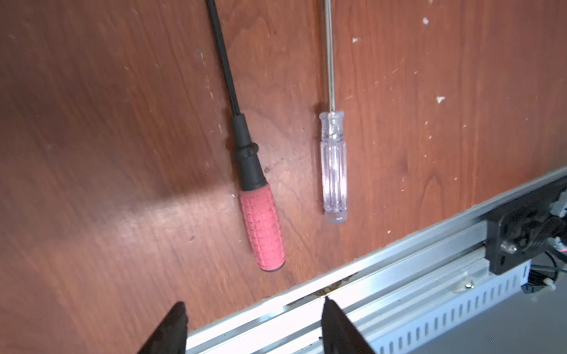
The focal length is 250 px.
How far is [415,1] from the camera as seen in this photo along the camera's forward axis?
174mm

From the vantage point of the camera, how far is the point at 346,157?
0.183 metres

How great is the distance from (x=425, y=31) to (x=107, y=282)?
10.55 inches

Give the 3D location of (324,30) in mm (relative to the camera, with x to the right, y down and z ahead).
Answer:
(25, -87, 156)

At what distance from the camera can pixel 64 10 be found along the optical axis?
106mm

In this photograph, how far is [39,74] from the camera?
0.358ft

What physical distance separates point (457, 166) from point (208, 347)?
0.253m

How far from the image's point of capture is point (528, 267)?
0.327m

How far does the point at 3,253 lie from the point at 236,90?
15.8 cm

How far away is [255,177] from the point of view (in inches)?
5.93

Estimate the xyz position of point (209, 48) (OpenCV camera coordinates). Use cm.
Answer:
(-4.2, -6.9, 13.5)

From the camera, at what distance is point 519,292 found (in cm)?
33.7

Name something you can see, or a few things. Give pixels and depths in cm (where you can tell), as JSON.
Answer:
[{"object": "clear-handled screwdriver", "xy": [332, 154]}, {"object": "pink-handled screwdriver", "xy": [248, 170], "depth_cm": 14.9}, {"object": "wooden table", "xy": [60, 132], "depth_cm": 11.9}]

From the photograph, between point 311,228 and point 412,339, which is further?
point 412,339

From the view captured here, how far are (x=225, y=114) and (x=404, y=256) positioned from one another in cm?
20.5

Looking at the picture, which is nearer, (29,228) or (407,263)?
(29,228)

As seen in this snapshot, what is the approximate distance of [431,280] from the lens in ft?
0.879

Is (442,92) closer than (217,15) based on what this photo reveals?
No
